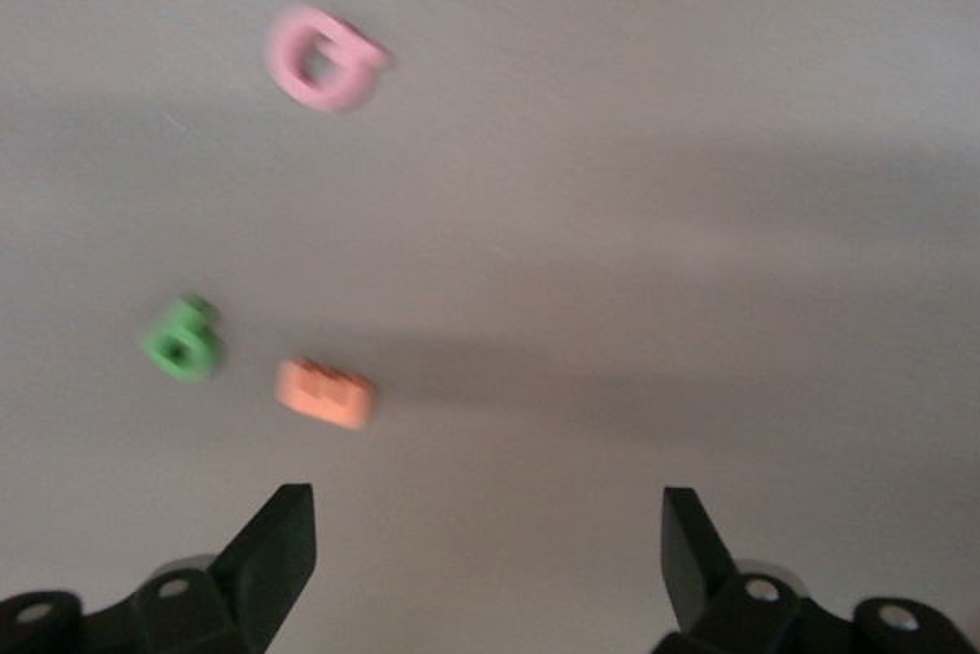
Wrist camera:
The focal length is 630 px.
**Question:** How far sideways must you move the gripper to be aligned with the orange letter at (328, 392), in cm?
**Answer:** left: 7.2

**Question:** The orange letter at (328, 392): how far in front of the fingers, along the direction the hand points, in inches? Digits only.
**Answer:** 3.8

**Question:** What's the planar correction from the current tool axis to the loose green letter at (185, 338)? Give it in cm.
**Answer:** left: 13.1, up: 3.2

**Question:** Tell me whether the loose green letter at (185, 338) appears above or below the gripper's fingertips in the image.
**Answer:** above

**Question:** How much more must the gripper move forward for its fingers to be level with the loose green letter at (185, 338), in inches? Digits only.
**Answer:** 3.8

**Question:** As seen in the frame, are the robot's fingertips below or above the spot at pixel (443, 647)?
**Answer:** above

